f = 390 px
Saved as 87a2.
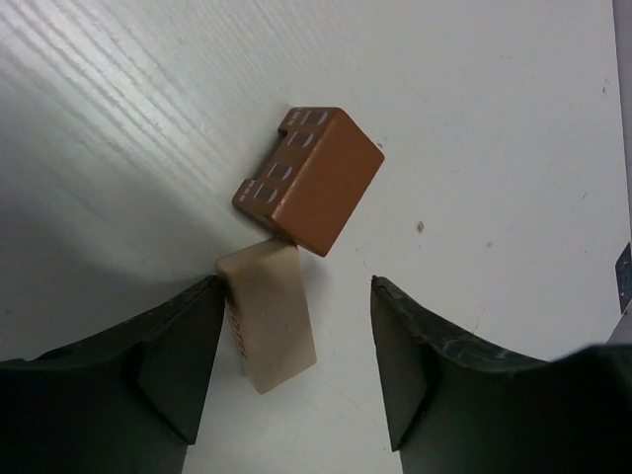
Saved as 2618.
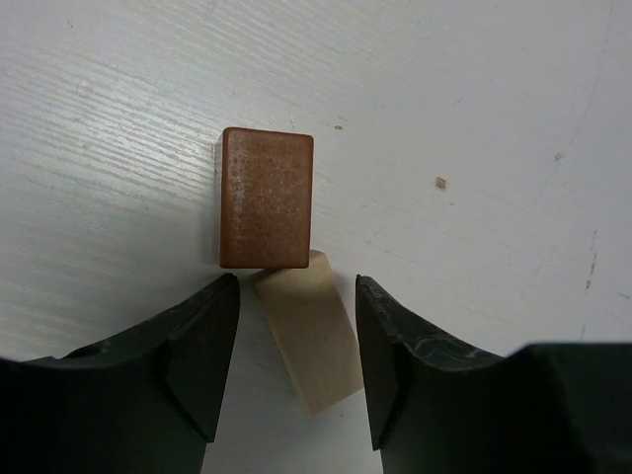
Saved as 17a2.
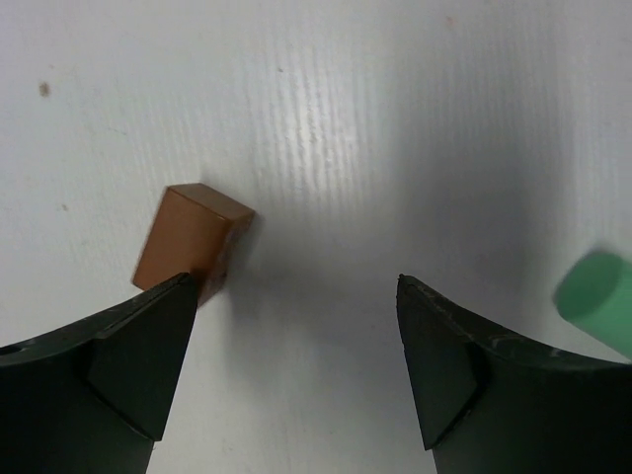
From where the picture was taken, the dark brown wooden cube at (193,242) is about 14.7 cm away.
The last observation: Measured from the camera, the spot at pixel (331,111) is 15.8 cm away.
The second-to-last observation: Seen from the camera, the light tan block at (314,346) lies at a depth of 14.6 cm.
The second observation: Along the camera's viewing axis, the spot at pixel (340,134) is 15.8 cm out.
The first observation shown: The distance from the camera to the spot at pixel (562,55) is 24.2 cm.
